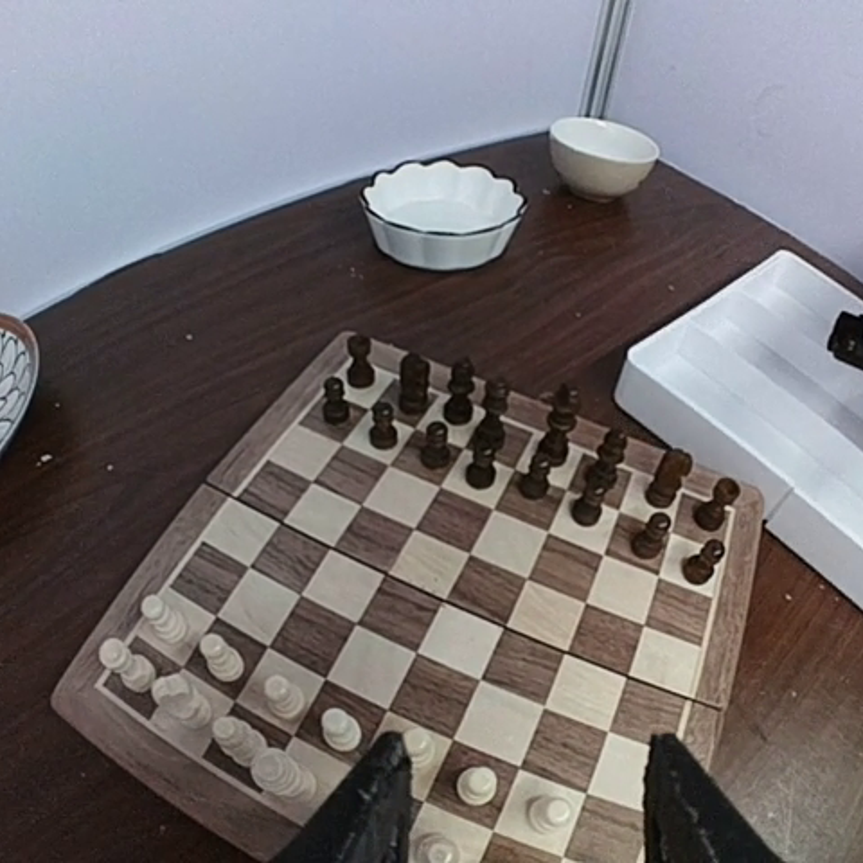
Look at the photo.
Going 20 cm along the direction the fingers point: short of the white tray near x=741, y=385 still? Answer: yep
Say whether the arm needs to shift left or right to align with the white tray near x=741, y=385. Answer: right
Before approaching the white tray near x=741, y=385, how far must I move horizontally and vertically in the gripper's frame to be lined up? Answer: right: 15.0 cm and down: 4.0 cm
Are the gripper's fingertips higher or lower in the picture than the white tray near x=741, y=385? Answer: lower
